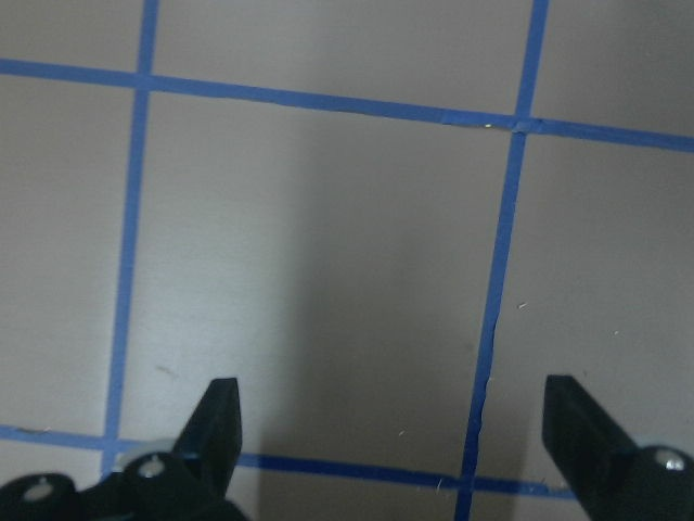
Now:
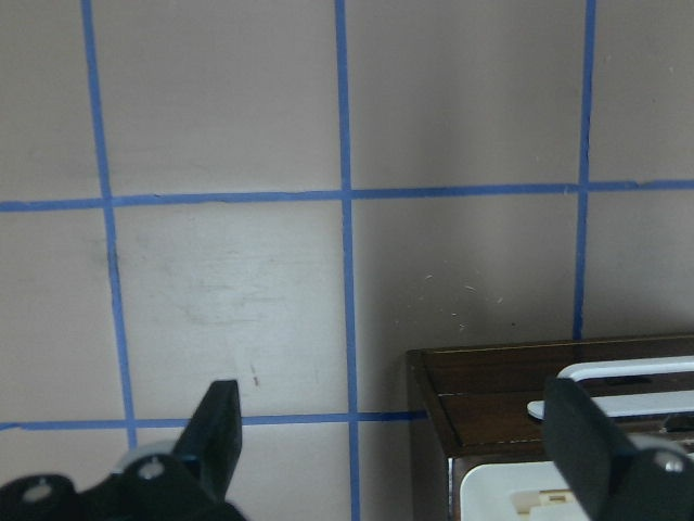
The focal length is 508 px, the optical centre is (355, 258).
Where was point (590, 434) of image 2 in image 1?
on the gripper
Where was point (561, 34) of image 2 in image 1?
[452, 260]
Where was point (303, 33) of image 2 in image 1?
[73, 208]
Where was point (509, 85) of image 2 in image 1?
[368, 321]
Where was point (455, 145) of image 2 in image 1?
[281, 396]
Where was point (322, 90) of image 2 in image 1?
[93, 292]
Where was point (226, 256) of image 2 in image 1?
out of view
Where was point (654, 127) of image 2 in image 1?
hidden
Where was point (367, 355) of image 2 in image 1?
out of view
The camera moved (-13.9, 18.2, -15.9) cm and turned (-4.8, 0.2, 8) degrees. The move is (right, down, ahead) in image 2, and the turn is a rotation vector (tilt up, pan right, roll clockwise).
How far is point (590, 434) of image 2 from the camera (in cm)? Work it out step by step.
Match in image 1: it moves with the camera, so can't triangulate
Depth by eye: about 11.3 cm
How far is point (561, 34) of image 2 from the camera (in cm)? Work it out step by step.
Match in image 1: (452, 260)
Lens distortion: small
Without the rotation = (452, 260) rotated by (4.8, -0.2, -8) degrees = (447, 204)
Parallax in y = 204 - 34 = 170 px
Pixels from centre = 204 - 258 = -54 px
Depth = (focal length * move down - pixels from centre * move ahead) / parallax = (508 * 18.2 - (-54) * (-15.9)) / 170 = (9245.6 - 858.6) / 170 = 8387 / 170 = 49.3 cm
